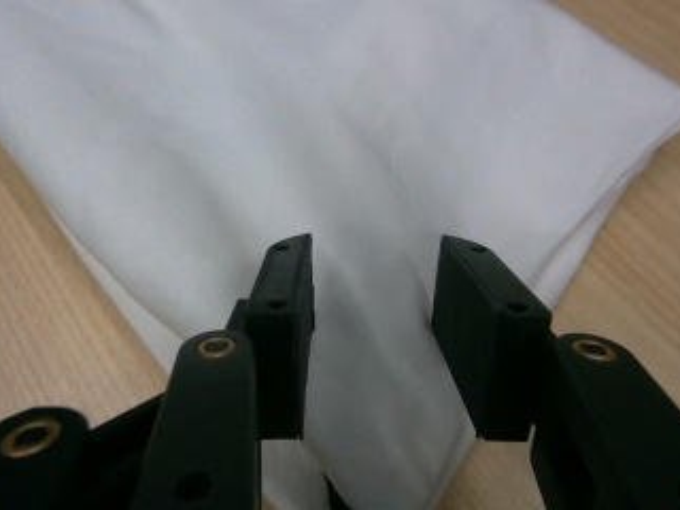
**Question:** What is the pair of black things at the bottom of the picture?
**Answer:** Gripper fingers

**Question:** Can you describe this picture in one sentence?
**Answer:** A black two-fingered gripper is open above a folded white cloth lying on a light wood-grain surface.

**Question:** Which sits further from the lens, the layered cloth @ (304, 128) or the point at (30, 366)?
**Answer:** the layered cloth @ (304, 128)

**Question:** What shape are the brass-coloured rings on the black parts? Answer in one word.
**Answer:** Round

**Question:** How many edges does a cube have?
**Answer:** Twelve edges

